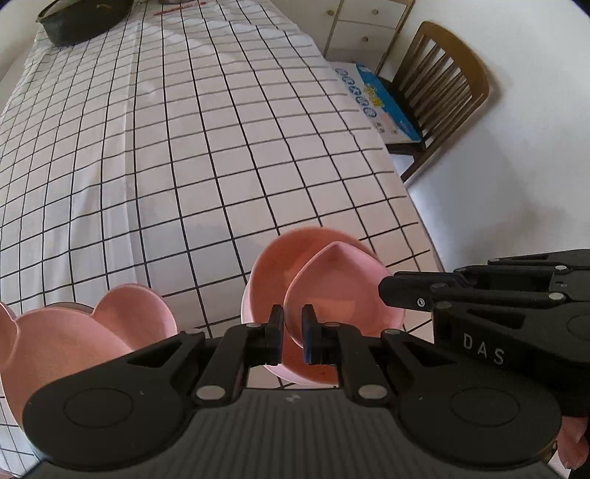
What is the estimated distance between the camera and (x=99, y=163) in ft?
0.91

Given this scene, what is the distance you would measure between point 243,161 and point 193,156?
63 mm

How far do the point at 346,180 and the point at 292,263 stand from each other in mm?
186

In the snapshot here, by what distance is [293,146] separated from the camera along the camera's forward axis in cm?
33.0

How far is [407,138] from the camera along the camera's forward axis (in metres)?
0.80

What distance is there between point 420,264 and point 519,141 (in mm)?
702

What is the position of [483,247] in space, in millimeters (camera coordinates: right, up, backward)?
(709, -8, -845)

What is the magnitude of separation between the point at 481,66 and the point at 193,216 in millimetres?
876

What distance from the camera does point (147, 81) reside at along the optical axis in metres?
0.34

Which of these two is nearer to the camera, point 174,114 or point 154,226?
point 154,226

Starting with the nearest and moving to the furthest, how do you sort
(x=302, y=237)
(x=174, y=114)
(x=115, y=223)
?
(x=302, y=237) < (x=115, y=223) < (x=174, y=114)

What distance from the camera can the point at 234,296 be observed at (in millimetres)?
257

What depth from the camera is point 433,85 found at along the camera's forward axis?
780 mm

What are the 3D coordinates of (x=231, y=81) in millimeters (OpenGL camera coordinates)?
(-93, 248, -359)

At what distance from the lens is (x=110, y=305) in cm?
17.8

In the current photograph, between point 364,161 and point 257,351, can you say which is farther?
point 364,161

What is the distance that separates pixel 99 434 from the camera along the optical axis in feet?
0.12

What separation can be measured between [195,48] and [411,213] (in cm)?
45.8

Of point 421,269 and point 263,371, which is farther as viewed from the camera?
point 421,269

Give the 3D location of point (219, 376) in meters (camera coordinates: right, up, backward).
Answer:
(-0.019, -0.034, -0.064)

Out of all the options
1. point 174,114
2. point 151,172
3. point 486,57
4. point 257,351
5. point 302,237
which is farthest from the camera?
point 486,57

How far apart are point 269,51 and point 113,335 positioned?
483mm

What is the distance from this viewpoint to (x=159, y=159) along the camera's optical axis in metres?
0.29
